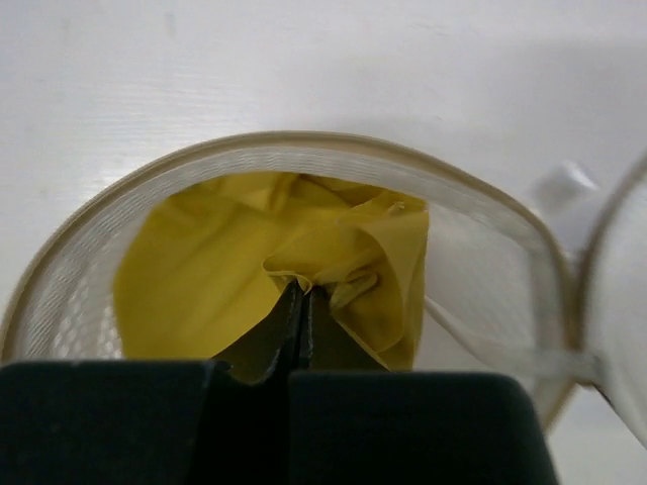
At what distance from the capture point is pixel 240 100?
256mm

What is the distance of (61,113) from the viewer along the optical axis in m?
0.24

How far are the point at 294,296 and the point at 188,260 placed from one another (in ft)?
0.31

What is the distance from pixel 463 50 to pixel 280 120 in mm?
138

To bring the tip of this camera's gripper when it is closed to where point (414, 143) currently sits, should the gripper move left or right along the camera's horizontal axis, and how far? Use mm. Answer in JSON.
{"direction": "right", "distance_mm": 69}

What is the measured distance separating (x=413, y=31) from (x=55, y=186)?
0.839 feet

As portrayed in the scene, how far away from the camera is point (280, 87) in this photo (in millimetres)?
259

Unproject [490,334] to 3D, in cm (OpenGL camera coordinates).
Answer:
(11.6, -6.2, -27.1)

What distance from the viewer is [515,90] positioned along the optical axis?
27.7 cm

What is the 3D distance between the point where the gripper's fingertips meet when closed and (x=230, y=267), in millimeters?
68

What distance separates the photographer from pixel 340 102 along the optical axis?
0.865 feet

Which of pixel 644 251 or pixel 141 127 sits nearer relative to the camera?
pixel 141 127

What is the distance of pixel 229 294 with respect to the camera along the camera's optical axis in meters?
0.20

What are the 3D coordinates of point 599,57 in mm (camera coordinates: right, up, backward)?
(202, 137, -284)

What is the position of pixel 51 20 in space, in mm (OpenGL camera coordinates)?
(-169, 140, -244)

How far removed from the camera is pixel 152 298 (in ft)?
0.66

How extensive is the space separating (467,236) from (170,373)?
26.5 cm

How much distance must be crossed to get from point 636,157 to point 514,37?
0.412 feet

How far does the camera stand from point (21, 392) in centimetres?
3.2

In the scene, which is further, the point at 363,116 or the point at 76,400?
the point at 363,116

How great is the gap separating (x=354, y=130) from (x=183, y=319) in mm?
160

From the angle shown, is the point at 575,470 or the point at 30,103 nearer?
the point at 30,103

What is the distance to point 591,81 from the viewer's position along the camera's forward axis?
283 mm

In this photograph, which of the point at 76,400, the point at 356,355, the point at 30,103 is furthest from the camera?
the point at 30,103

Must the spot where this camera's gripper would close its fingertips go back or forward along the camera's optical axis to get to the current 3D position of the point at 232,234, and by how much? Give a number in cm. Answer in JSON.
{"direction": "forward", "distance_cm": 5.5}

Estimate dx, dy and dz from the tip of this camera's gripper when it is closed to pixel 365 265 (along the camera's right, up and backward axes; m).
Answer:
(0.022, 0.010, -0.001)

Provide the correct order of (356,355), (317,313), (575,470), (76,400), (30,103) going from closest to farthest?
(76,400) < (356,355) < (317,313) < (30,103) < (575,470)
